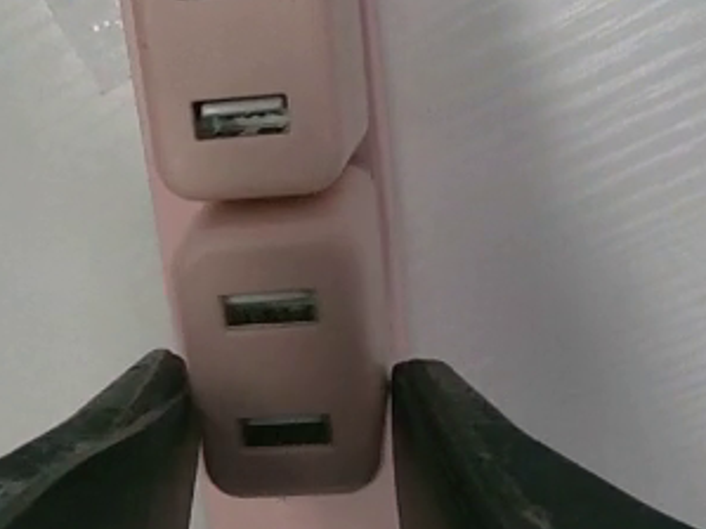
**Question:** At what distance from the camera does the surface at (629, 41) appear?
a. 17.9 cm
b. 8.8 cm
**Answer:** a. 17.9 cm

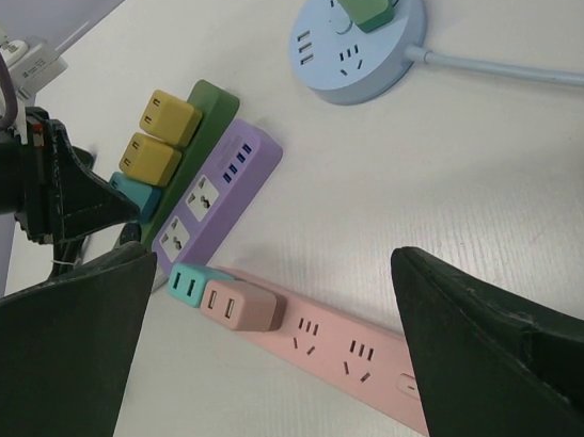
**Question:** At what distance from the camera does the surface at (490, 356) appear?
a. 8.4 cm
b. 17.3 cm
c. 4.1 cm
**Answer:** a. 8.4 cm

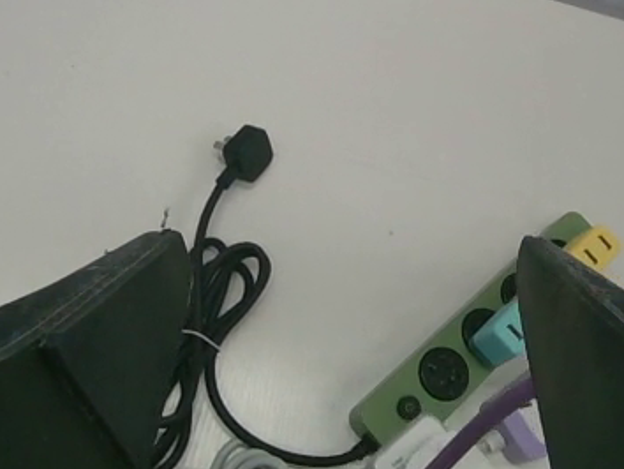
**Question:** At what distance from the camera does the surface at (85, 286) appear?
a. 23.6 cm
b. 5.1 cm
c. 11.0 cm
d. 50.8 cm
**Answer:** c. 11.0 cm

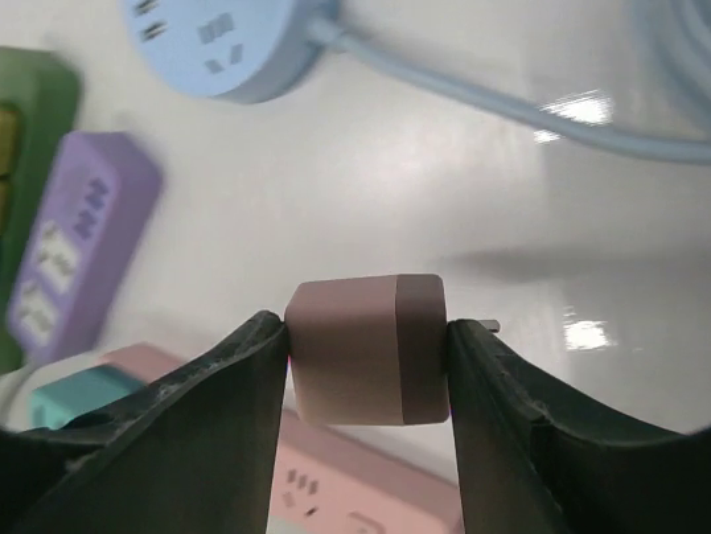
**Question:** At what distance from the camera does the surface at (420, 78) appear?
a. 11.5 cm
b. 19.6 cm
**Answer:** b. 19.6 cm

